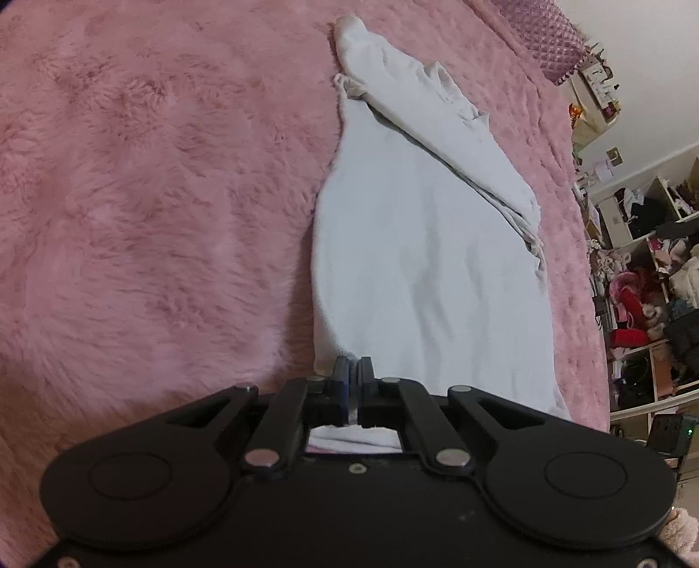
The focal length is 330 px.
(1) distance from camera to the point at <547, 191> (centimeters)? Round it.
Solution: 73 centimeters
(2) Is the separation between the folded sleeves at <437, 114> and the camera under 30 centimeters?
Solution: nope
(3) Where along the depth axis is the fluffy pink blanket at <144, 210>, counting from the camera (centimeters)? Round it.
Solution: 14 centimeters
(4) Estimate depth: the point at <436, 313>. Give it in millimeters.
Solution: 262 millimeters
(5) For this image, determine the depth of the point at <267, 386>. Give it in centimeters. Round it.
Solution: 16 centimeters
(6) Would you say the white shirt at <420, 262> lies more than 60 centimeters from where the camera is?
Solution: nope
